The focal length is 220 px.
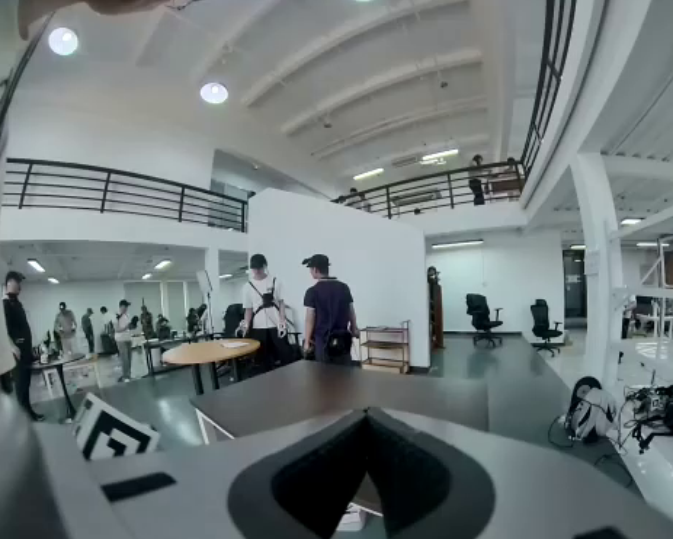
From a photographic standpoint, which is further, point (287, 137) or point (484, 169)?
point (287, 137)

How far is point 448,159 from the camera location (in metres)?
7.56

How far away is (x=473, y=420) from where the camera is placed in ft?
1.83

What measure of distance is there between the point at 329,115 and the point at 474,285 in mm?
6561

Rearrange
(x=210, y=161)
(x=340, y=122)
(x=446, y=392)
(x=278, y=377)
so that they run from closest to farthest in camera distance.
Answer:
(x=446, y=392) → (x=278, y=377) → (x=210, y=161) → (x=340, y=122)

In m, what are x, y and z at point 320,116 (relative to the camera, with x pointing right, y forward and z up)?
(-0.586, 6.458, 4.808)

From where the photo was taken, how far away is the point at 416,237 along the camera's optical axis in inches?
126.20

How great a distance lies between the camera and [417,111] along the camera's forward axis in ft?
19.54

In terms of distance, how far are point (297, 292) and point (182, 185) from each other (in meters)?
3.84

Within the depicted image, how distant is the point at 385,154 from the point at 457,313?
21.198 feet

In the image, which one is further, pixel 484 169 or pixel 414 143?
pixel 414 143

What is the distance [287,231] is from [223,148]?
3.51 metres

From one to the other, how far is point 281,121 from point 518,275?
8224 millimetres

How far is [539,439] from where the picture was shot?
1043 mm

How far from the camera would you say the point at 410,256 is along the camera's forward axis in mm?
3217

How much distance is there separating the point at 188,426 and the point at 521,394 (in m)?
4.10

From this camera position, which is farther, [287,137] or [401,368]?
[287,137]

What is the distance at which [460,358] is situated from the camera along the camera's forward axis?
11.330 feet

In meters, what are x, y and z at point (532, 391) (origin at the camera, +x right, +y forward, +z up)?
(2.433, 1.826, -1.447)

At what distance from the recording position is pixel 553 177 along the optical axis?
1.99m

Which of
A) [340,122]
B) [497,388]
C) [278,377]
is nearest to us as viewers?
[278,377]

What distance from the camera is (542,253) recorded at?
13.453ft

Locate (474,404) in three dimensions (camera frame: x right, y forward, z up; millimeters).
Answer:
(542, 660, -524)
